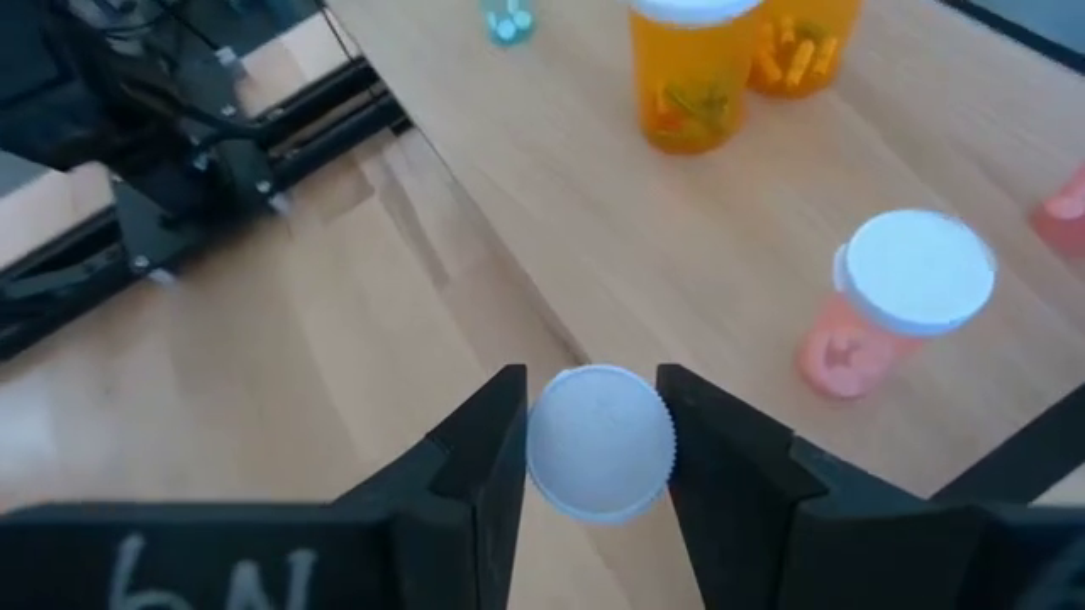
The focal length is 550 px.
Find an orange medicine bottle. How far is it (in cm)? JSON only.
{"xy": [695, 34], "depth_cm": 15.8}
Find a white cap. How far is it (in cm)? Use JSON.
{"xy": [600, 426], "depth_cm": 9.2}
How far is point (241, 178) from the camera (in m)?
0.42
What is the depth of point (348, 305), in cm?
38.3
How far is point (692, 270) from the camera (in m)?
0.18
